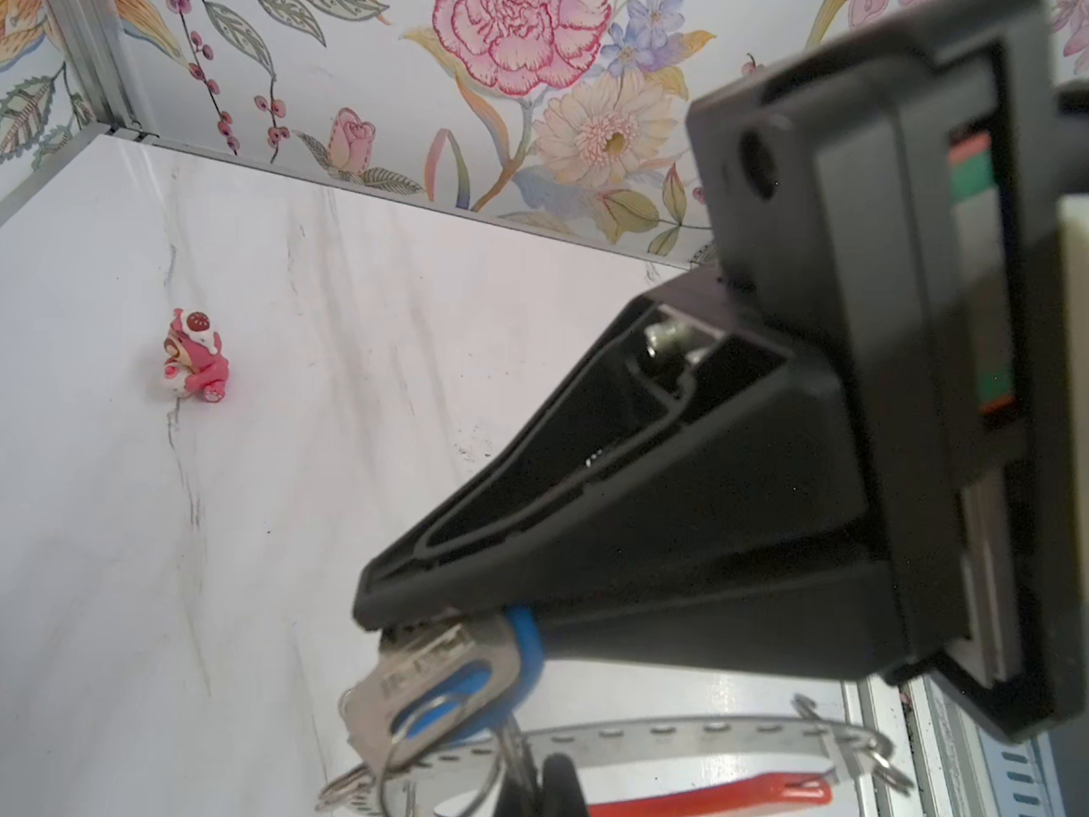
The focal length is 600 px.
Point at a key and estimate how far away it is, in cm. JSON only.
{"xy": [434, 681], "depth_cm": 8.4}
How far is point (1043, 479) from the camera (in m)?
0.078
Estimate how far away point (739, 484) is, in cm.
7.5
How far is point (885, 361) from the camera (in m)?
0.067
